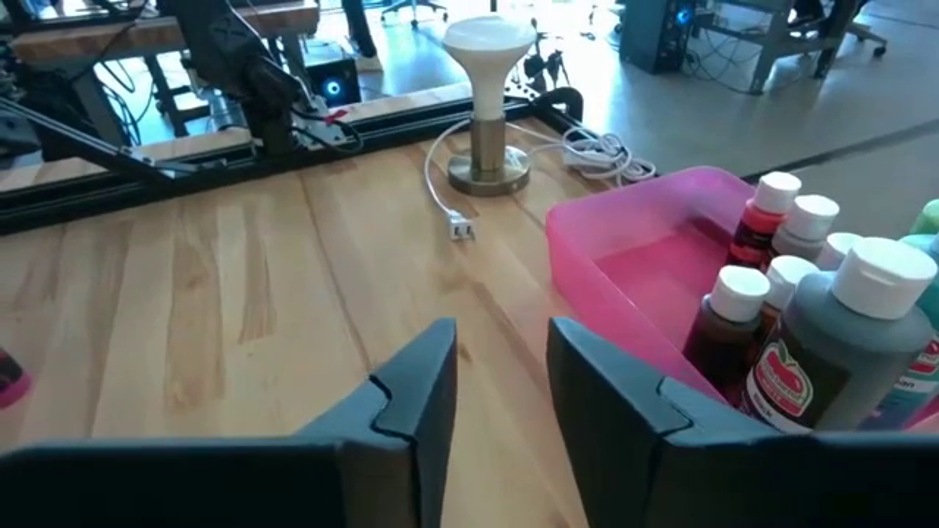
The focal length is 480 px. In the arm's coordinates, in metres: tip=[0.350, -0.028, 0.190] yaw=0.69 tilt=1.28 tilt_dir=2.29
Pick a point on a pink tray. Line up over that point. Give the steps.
Pink tray: pixel (624, 250)
Spot straight below the gripper: below the picture
Offset right in the picture ≈ 0.118 m
Offset up in the picture ≈ 0.288 m
Picture right, in the arm's axes = (cos(yaw), sin(yaw)) = (cos(0.69), sin(0.69)) = (0.771, 0.637)
Picture up, in the arm's axes = (-sin(yaw), cos(yaw)) = (-0.637, 0.771)
Move = offset right * picture right + offset up * picture up = 0.118 * (0.771, 0.637) + 0.288 * (-0.637, 0.771) = (-0.092, 0.297) m
New position = tip + move = (0.350, -0.028) + (-0.092, 0.297) = (0.258, 0.269) m
Distance to move = sqrt((-0.092)^2 + 0.297^2) = 0.311 m
Lined up before moving (within 0.02 m)? 0.311 >= 0.02, so no
